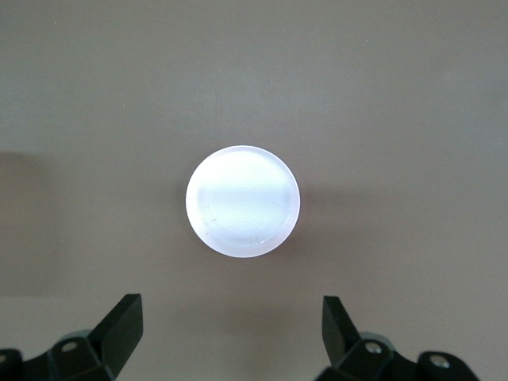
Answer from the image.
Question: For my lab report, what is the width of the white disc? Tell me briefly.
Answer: Width-wise, the white disc comes in at 18.5cm.

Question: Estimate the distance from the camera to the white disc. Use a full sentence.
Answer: The image puts the white disc at a depth of 51.2cm.

